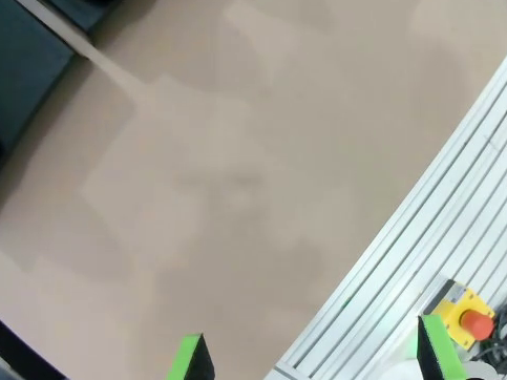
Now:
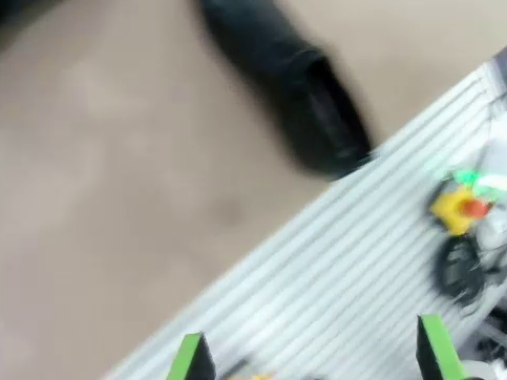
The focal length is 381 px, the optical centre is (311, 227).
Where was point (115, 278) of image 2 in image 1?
[327, 190]
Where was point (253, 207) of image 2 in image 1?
[437, 102]
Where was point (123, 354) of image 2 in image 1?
[344, 271]
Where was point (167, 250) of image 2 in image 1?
[371, 153]
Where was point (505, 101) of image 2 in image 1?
out of view
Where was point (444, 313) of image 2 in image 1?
out of view
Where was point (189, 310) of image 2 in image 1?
[387, 240]
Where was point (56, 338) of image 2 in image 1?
[271, 268]
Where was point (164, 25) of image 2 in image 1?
out of view
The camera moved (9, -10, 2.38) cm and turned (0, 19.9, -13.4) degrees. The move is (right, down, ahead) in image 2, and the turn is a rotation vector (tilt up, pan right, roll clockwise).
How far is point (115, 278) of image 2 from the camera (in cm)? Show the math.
Same point in image 1: (327, 190)
Lens distortion: too large to triangulate
Estimated depth ≈ 34.9 cm
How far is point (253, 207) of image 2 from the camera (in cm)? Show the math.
Same point in image 1: (437, 102)
Lens distortion: too large to triangulate
Estimated depth ≈ 40.7 cm
